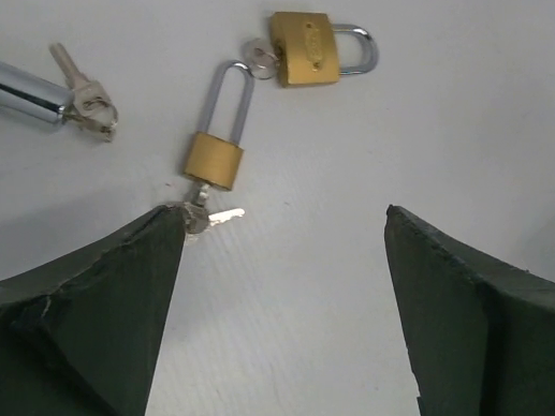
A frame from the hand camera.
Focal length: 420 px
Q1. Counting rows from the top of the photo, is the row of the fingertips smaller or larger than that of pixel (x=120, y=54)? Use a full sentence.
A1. The row number is larger for the fingertips.

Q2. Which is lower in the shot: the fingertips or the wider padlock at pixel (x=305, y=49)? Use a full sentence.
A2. In the shot, the fingertips appear lower than the wider padlock at pixel (x=305, y=49).

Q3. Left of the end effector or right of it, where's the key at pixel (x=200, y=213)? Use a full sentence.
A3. Measured against the claw, the key at pixel (x=200, y=213) lies left.

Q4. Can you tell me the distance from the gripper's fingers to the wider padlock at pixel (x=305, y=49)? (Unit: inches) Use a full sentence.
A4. The straight-line distance between the gripper tips and the wider padlock at pixel (x=305, y=49) is 5.9 in.

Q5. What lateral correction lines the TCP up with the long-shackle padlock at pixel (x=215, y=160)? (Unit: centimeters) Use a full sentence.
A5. Lining my fingers up with the long-shackle padlock at pixel (x=215, y=160) takes a sideways move of 3.8 cm left.

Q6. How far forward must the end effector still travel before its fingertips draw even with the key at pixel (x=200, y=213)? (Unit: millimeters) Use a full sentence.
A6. Measured along the approach axis, the fingertips are short of the key at pixel (x=200, y=213) by 47 mm.

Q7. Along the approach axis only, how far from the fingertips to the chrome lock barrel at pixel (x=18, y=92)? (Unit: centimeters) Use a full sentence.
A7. In the gripper's forward direction, the gap from the tips to the chrome lock barrel at pixel (x=18, y=92) measures 6.4 cm.

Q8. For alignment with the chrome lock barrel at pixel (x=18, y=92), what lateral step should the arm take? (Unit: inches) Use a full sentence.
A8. Taken left-right from the claw, the chrome lock barrel at pixel (x=18, y=92) is located 4.8 in left.

